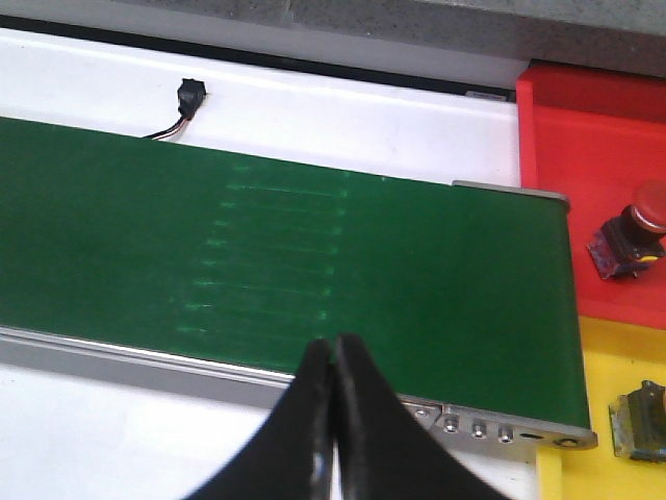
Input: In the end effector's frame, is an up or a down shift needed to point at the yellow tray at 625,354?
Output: down
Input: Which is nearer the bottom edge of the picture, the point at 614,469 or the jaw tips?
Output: the point at 614,469
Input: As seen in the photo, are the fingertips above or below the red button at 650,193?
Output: below
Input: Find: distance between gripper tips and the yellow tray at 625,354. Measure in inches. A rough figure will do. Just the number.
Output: 12
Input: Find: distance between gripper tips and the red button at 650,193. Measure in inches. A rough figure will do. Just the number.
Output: 12
